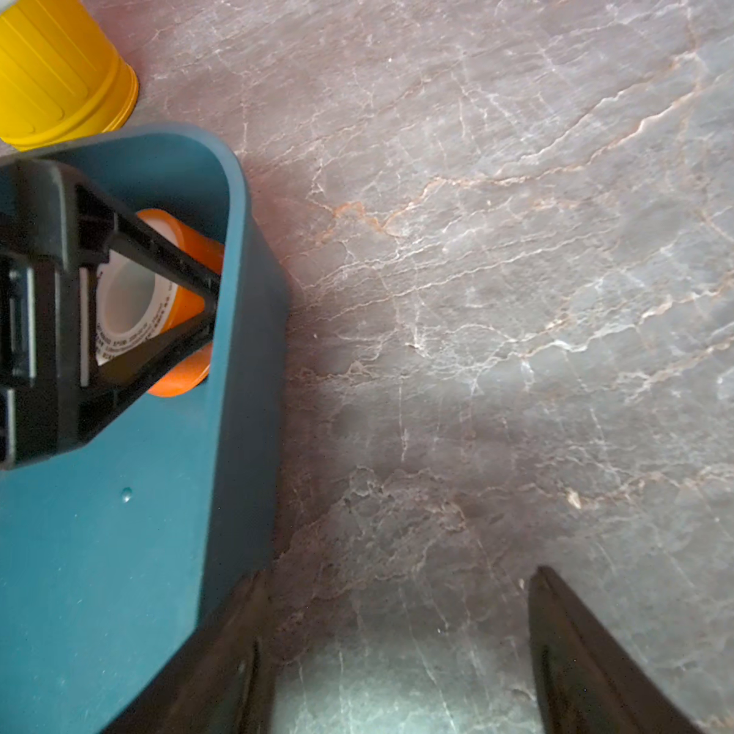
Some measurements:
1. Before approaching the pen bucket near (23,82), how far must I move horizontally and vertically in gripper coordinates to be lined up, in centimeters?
left 20.8 cm and up 11.4 cm
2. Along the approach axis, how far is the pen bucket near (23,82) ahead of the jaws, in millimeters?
205 mm
